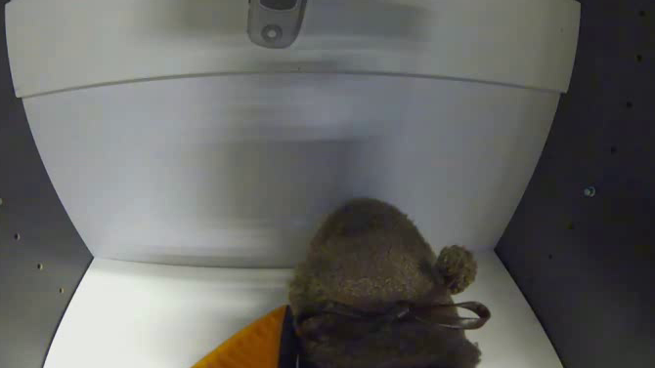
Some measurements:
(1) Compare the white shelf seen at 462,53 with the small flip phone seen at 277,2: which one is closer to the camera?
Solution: small flip phone
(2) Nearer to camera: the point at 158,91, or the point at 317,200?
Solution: point at 158,91
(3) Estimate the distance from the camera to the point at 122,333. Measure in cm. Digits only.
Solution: 15.3
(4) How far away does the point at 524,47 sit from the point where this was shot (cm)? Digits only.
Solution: 13.6
